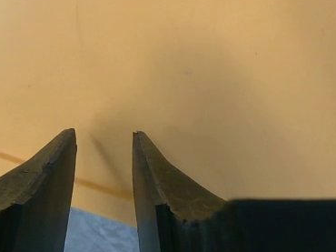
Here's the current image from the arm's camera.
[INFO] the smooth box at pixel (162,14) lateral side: Right
